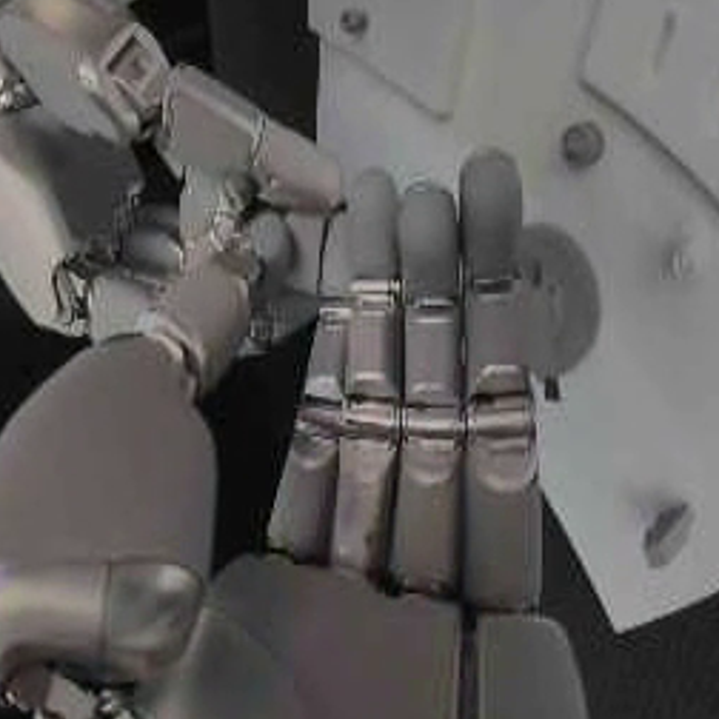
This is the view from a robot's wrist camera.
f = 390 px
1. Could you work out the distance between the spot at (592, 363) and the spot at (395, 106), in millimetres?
164mm
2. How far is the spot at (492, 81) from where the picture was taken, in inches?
6.6in
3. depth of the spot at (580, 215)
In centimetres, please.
15.8cm
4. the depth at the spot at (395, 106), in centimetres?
23.2cm
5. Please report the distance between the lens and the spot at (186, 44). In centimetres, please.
95.0cm
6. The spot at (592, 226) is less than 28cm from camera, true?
yes
